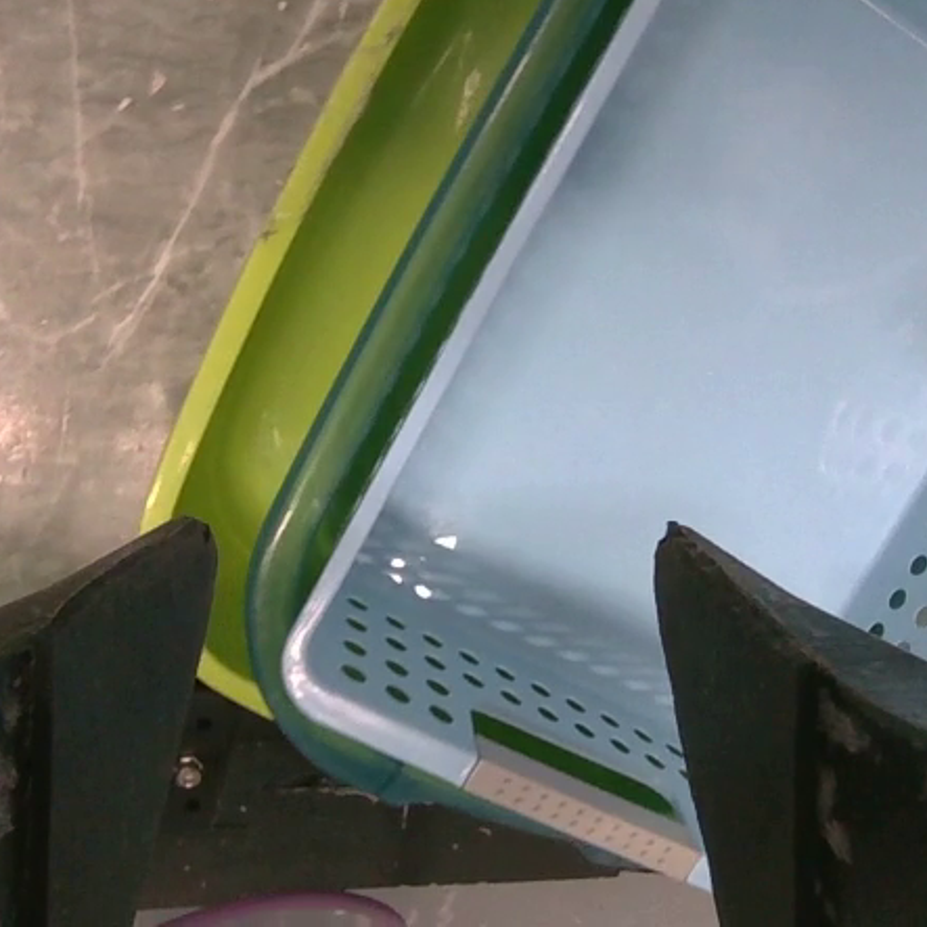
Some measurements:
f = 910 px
To grab the blue basket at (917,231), do I steer left or right?
Answer: Right
What is the depth gap between the gripper fingertips and the blue basket, along the approach direction only? I need it in m.
Answer: 0.193 m
